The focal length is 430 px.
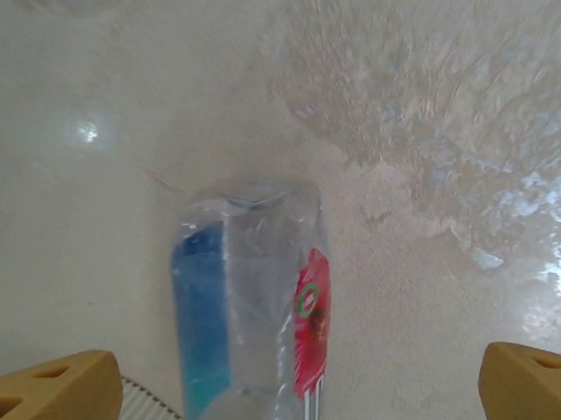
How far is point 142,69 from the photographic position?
18.2cm

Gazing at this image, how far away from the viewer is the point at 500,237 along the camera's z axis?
0.163 m

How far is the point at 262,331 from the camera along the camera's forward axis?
151 millimetres

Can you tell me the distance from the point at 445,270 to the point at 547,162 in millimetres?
56

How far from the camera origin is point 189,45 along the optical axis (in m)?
0.173

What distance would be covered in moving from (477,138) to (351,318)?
0.094 metres

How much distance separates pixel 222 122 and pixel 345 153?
53 mm

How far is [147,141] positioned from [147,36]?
4.4 centimetres

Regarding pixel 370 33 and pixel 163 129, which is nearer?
pixel 370 33

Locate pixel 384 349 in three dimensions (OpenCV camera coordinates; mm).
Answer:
(48, 64, 193)

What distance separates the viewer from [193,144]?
0.612 feet

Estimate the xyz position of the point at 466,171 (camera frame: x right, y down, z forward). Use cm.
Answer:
(7.1, -1.4, 15.9)

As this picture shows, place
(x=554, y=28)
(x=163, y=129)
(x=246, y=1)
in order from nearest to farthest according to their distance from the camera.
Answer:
(x=554, y=28) → (x=246, y=1) → (x=163, y=129)

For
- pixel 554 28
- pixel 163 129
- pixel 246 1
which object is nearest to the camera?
pixel 554 28

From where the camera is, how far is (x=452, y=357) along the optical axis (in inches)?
7.27

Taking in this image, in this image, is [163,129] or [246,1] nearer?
[246,1]

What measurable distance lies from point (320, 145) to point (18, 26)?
0.147m

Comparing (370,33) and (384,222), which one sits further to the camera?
(384,222)

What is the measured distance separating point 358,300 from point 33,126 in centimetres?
17.5

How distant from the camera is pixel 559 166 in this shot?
0.149 meters

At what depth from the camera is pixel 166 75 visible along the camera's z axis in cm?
18.0

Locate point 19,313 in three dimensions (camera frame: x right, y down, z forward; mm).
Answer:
(-154, 61, 253)

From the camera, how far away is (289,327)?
5.82 inches
